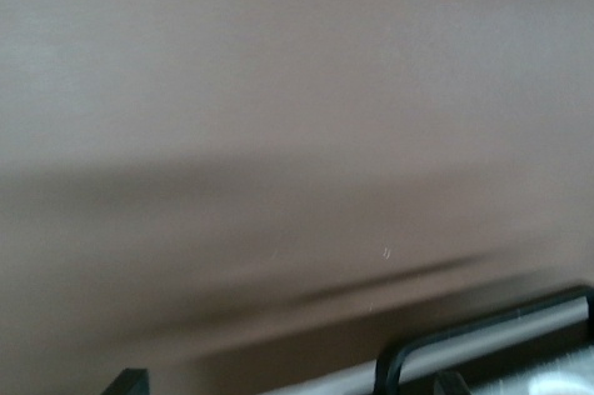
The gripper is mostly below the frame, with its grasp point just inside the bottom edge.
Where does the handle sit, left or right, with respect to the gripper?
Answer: Right.
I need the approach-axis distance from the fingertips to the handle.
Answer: 10.1 centimeters.
